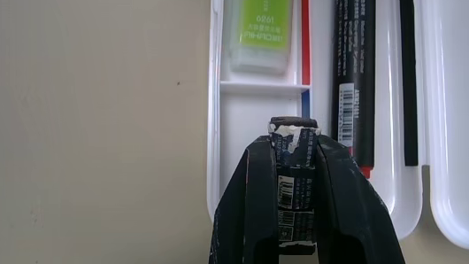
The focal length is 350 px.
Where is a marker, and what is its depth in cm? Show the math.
Location: (354, 12)
Opposite edges: (332, 46), (374, 46)
Size in the image = 374 − 332 = 42 px
Real size ≈ 1.7 cm
Depth = focal length × real size / size in the image = 350 × 1.7 / 42 = 14.2 cm
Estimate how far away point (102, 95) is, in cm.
13.6
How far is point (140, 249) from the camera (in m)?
0.134
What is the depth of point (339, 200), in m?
0.085
